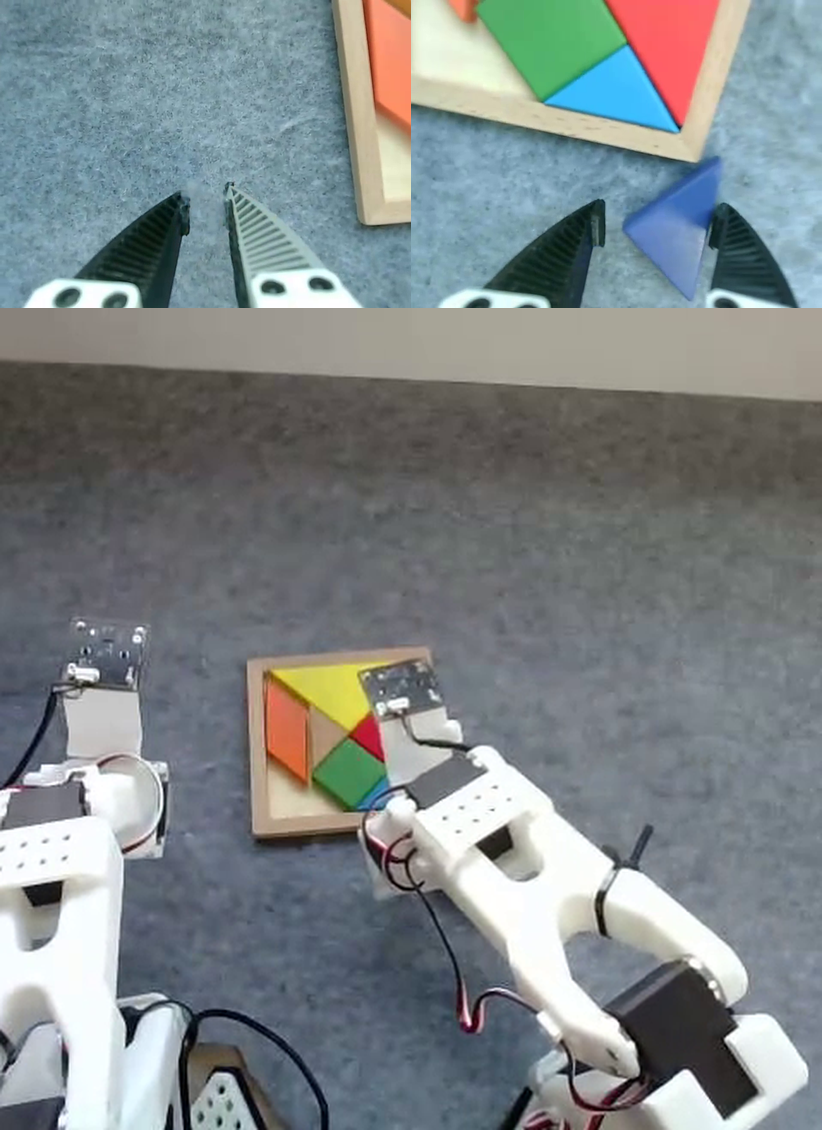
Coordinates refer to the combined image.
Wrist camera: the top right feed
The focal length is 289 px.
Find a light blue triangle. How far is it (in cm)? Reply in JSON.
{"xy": [616, 90], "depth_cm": 9.7}
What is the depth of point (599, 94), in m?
0.10
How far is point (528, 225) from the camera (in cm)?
12.6
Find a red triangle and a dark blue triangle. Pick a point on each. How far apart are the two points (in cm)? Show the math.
Red triangle: pixel (669, 44), depth ~ 9.2 cm
Dark blue triangle: pixel (677, 225), depth ~ 11.3 cm
Gap in the image plane ~ 6.2 cm
Depth gap = 11.3 - 9.2 = 2.1 cm
Distance = sqrt(gap in the image plane**2 + depth gap**2) = sqrt(6.2**2 + 2.1**2) = 6.5 cm
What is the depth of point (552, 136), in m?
0.11
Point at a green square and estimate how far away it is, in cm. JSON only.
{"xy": [550, 44], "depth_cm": 9.3}
